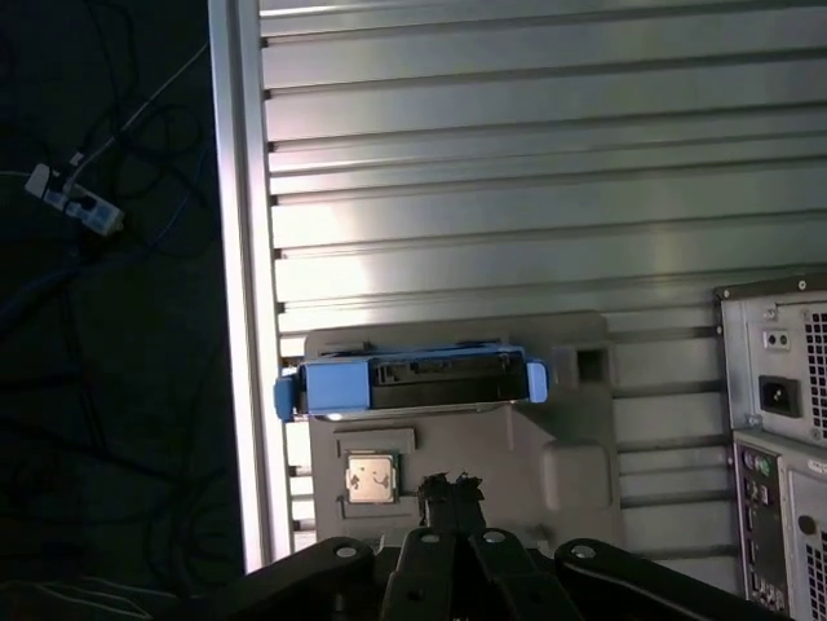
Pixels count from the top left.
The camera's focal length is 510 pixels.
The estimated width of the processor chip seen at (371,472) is 34 mm.
